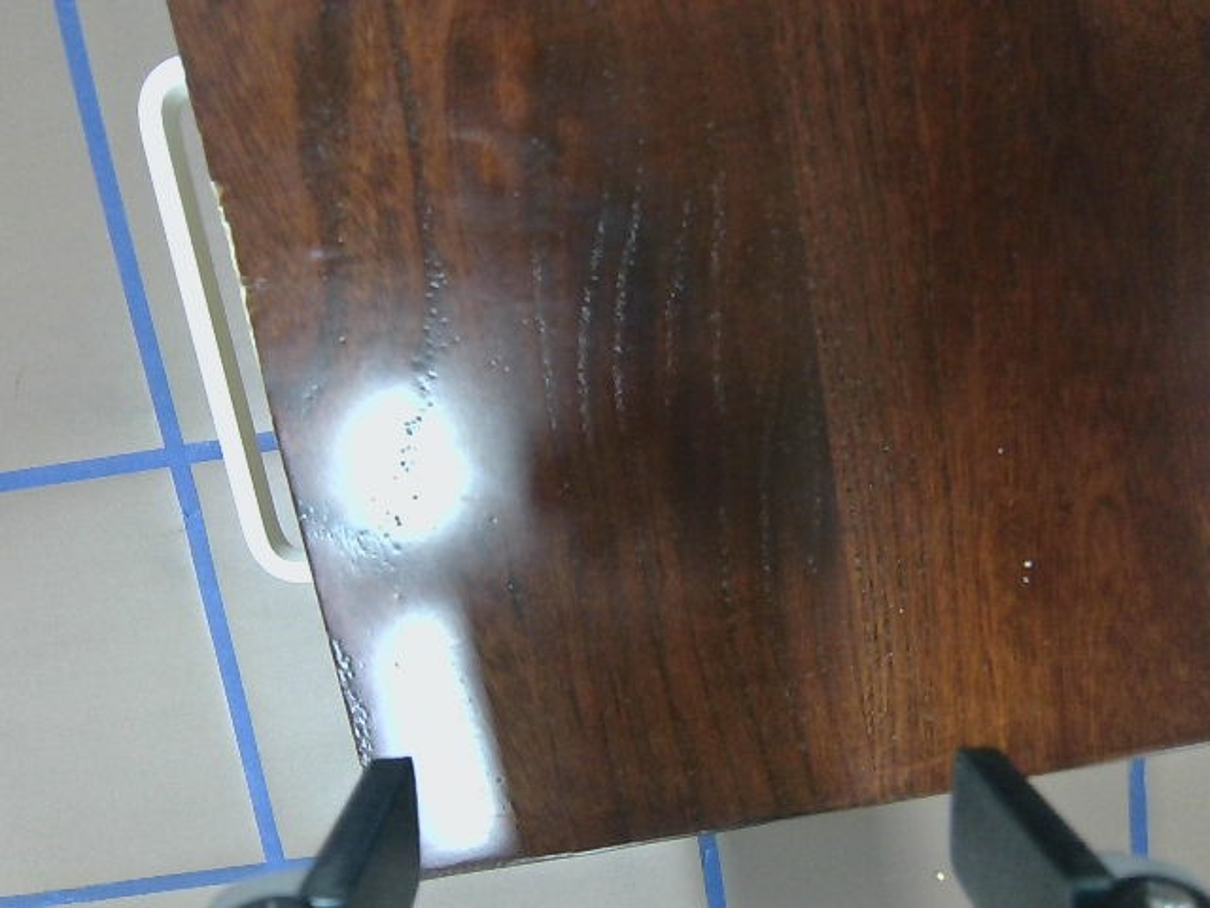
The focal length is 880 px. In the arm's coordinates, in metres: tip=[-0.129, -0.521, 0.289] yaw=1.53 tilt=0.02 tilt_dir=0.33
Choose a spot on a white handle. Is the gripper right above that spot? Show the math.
White handle: at (165, 95)
Going straight down, the gripper lands at: (653, 618)
Gap right in the image ≈ -0.143 m
Gap up in the image ≈ 0.155 m
Image right, in the arm's axes = (cos(yaw), sin(yaw)) = (cos(1.53), sin(1.53)) = (0.041, 0.999)
Image up, in the arm's axes = (-sin(yaw), cos(yaw)) = (-0.999, 0.041)
Move = gap right · image right + gap up · image up = -0.143 · (0.041, 0.999) + 0.155 · (-0.999, 0.041) = (-0.161, -0.137) m
Target = tip + move = (-0.129, -0.521) + (-0.161, -0.137) = (-0.290, -0.658) m
Length of the move = √((-0.161)² + (-0.137)²) = 0.211 m
Lined up (within 0.02 m)? 0.211 ≥ 0.02, so no
